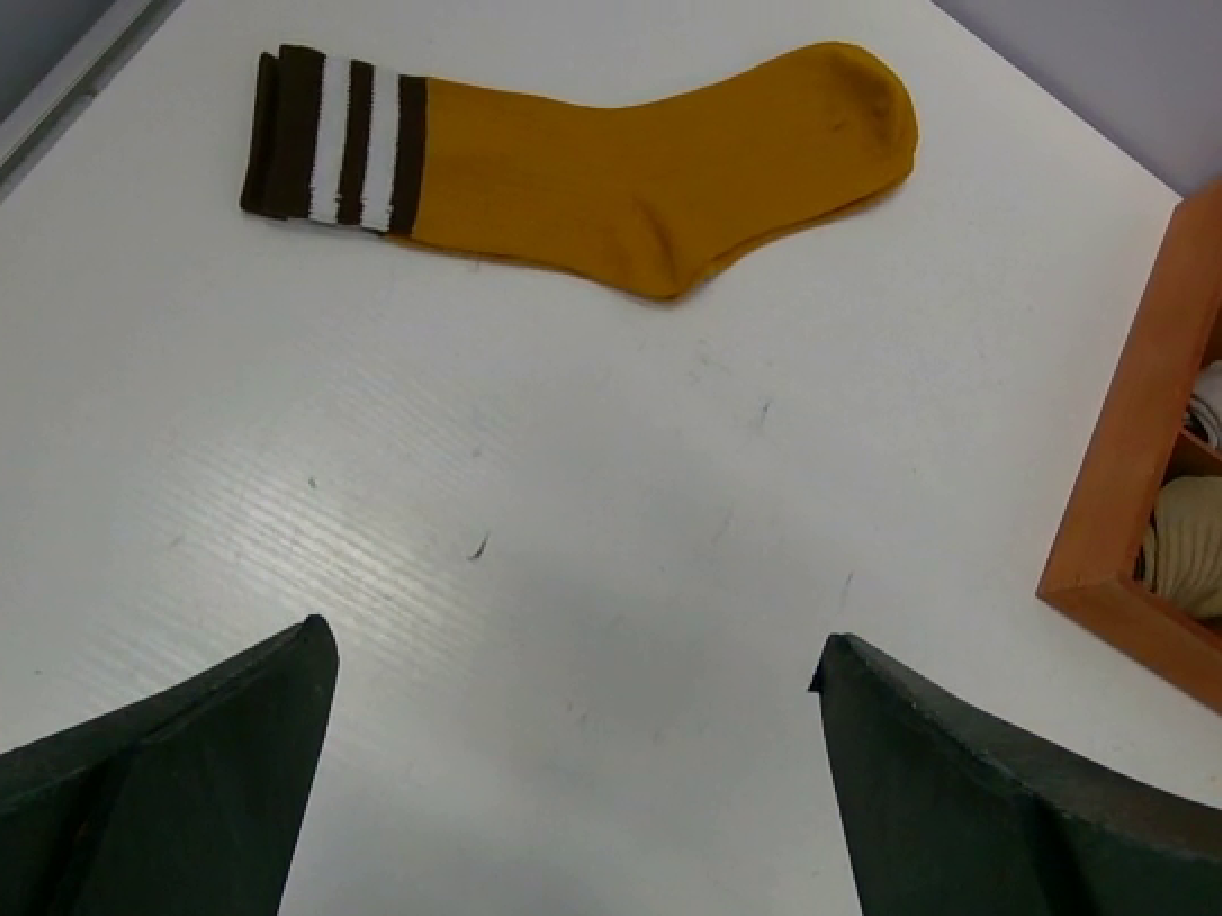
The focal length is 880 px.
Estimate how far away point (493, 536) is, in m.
0.357
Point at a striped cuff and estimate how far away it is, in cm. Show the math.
Pixel: (336, 145)
Opposite edges: (255, 127), (424, 151)
Apparent size = √((424 − 255)² + (151 − 127)²) = 171 px
Actual size ≈ 6.7 cm
Distance = focal length × actual size / apparent size = 880 × 6.7 / 171 = 34.5 cm
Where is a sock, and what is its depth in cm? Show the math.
Pixel: (642, 201)
Opposite edges: (248, 173), (910, 170)
Apparent size = √((910 − 248)² + (173 − 170)²) = 662 px
Actual size ≈ 30.3 cm
Distance = focal length × actual size / apparent size = 880 × 30.3 / 662 = 40.3 cm
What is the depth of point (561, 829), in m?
0.346
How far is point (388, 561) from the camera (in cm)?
34.5
